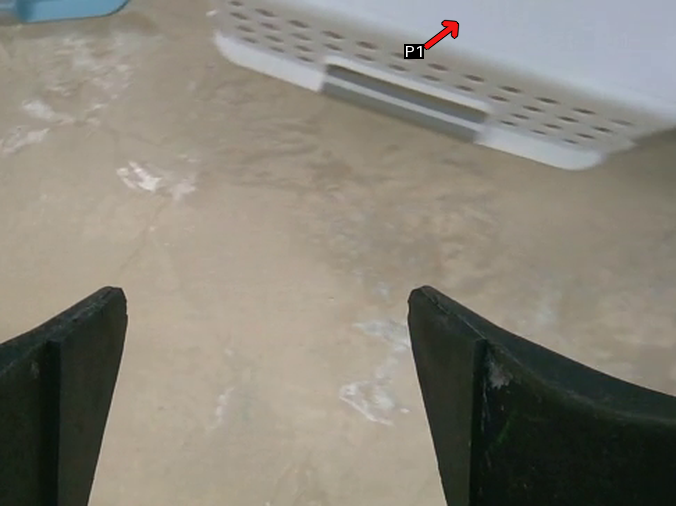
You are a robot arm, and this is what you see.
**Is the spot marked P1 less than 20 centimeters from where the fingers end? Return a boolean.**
true

